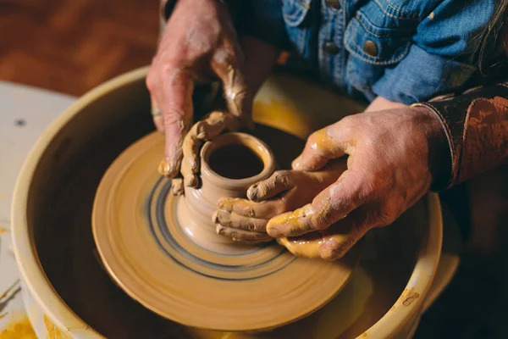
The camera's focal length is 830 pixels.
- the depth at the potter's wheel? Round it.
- Approx. 83 centimetres
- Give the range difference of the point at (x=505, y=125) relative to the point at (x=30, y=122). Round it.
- Approx. -20 centimetres
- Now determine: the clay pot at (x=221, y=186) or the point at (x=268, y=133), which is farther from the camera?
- The point at (x=268, y=133)
